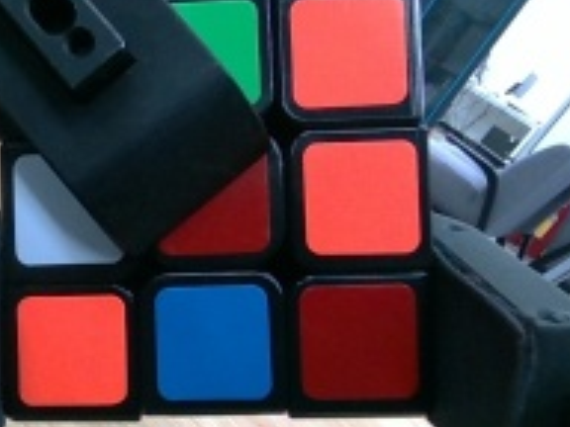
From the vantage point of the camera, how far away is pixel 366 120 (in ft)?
0.29

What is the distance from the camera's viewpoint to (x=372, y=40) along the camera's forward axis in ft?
0.29

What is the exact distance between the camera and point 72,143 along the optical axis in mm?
80

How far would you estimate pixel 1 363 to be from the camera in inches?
3.09

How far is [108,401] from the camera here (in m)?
0.08

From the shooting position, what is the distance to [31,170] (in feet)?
0.26

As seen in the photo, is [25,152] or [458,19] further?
[458,19]

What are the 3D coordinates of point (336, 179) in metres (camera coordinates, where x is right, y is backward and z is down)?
(0.006, -0.086, -0.004)

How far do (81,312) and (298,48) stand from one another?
4.4 cm

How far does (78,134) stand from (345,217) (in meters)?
0.04

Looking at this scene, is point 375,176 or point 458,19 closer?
point 375,176

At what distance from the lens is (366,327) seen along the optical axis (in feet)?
0.28

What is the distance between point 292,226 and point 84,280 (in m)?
0.03

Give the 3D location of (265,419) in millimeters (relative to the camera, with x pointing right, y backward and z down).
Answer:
(-10, -304, 96)

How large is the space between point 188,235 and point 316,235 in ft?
0.05

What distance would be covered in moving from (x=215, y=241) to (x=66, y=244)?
19mm

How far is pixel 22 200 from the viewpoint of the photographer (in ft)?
0.26

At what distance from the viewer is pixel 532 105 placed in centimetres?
458.1

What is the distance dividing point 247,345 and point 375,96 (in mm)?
36

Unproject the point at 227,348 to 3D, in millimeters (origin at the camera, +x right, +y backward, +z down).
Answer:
(-8, -83, 17)
